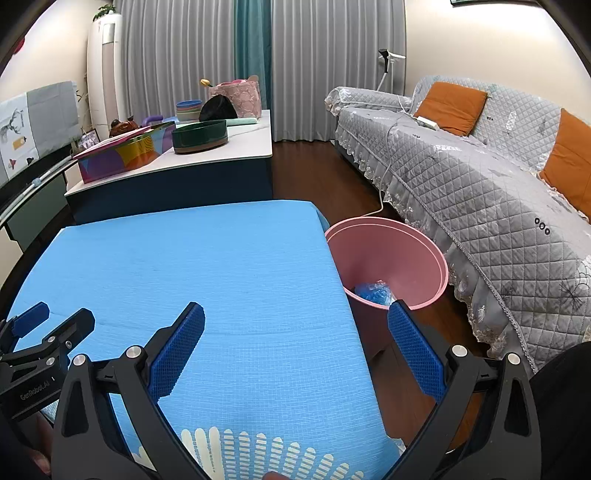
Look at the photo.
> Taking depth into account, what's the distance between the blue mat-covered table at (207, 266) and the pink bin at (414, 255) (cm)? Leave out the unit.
41.2
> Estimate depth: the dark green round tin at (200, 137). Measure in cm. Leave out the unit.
43.9
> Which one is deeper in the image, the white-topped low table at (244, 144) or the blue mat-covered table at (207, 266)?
white-topped low table
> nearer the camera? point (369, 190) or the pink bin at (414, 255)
pink bin at (414, 255)
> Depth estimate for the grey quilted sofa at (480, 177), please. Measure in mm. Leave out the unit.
425
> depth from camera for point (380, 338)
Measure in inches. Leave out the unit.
14.6
